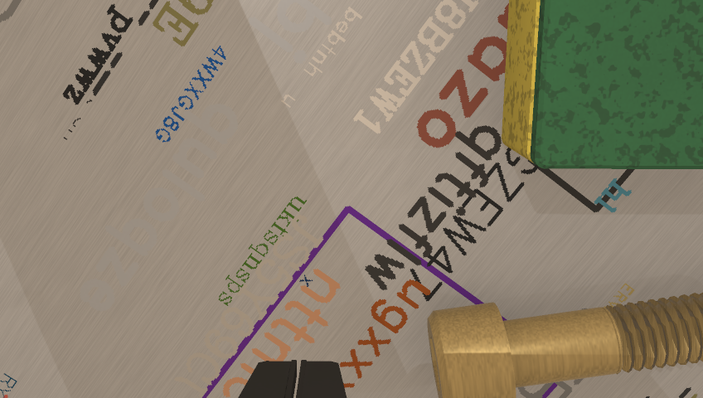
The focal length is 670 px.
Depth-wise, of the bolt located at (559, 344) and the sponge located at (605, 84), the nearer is the sponge.
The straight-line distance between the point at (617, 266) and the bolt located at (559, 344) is 1.5 inches.
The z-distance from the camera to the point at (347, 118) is 7.7 inches.
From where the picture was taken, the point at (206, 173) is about 7.8 inches away.
